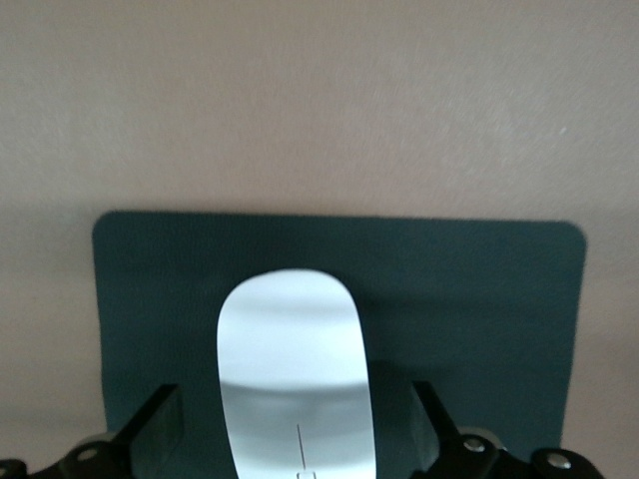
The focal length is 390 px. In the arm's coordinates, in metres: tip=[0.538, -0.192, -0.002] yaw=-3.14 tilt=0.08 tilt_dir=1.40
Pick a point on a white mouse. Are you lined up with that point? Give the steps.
White mouse: pixel (294, 359)
Spot straight below the gripper: (298, 390)
Error right in the picture ≈ 0.000 m
Error up in the picture ≈ 0.017 m
Picture right, in the arm's axes = (cos(yaw), sin(yaw)) = (cos(-3.14), sin(-3.14)) = (-1.000, -0.002)
Picture up, in the arm's axes = (-sin(yaw), cos(yaw)) = (0.002, -1.000)
Move = error right * picture right + error up * picture up = 0.000 * (-1.000, -0.002) + 0.017 * (0.002, -1.000) = (0.000, -0.017) m
Target = tip + move = (0.538, -0.192) + (0.000, -0.017) = (0.538, -0.209) m
Length of the move = sqrt(0.000^2 + (-0.017)^2) = 0.017 m
Lined up (within 0.02 m)? 0.017 < 0.02, so yes
